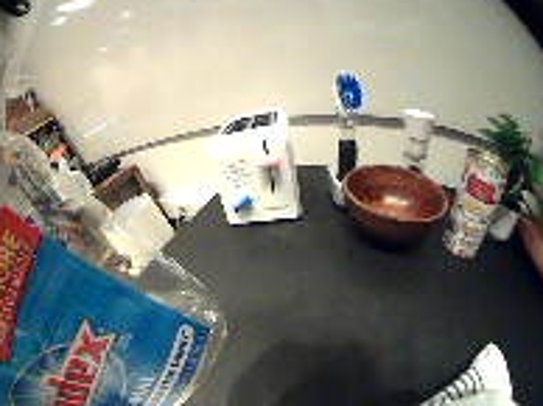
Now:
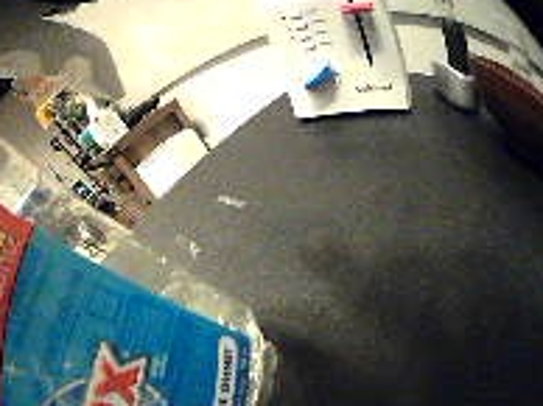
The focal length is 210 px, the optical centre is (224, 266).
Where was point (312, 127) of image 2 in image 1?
[236, 228]
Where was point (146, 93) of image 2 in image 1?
[109, 151]
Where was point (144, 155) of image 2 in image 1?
[106, 213]
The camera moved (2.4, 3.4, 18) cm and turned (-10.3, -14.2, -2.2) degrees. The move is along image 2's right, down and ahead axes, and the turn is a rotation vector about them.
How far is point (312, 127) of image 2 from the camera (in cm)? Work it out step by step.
Same point in image 1: (236, 228)
Lens distortion: too large to triangulate
Depth by eye ≈ 23.8 cm
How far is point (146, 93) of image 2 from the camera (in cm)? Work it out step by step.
Same point in image 1: (109, 151)
Lens distortion: too large to triangulate
Depth by eye ≈ 94.5 cm
